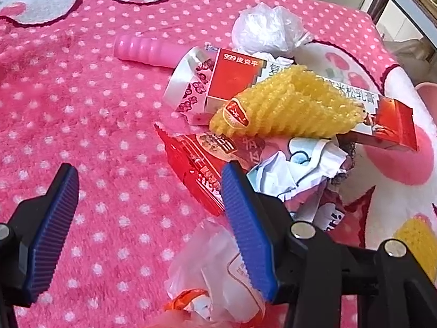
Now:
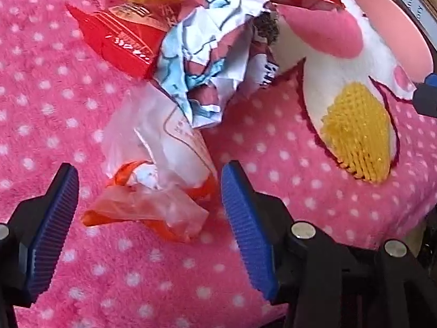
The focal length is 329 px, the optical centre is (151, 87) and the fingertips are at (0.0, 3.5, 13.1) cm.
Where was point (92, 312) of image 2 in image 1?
out of view
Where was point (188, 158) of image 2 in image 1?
[242, 299]
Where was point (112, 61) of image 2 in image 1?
[192, 192]
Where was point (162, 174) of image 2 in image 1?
[216, 310]
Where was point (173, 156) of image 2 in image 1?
[229, 297]
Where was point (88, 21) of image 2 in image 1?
[174, 148]
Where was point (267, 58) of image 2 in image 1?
[336, 206]
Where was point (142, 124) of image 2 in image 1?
[208, 265]
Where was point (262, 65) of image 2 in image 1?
[329, 213]
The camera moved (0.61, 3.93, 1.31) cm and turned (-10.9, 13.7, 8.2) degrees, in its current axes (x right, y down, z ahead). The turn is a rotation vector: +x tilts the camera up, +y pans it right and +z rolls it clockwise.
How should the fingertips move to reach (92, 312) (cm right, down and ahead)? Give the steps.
In image 1: out of view, so can't triangulate
Depth by eye ~ 11.9 cm
Right of the camera ~ -2.6 cm
Down from the camera ~ 10.0 cm
Offset = (right, down, depth) - fingertips = (-2.6, 10.0, 11.9) - (0.0, 3.5, 13.1) = (-2.6, 6.5, -1.2) cm
If I closed now, would that point be between the fingertips? no
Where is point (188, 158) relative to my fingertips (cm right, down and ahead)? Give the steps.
In image 1: (242, 299)
Lens distortion: too large to triangulate
Depth by eye ~ 14.6 cm
Right of the camera = (x - centre x) * depth / focal length = (188 - 151) * 14.6 / 329 = 1.6 cm
Down from the camera = (y - centre y) * depth / focal length = (158 - 87) * 14.6 / 329 = 3.2 cm
Offset = (right, down, depth) - fingertips = (1.6, 3.2, 14.6) - (0.0, 3.5, 13.1) = (1.6, -0.3, 1.5) cm
If I closed now, would that point be between the fingertips? no
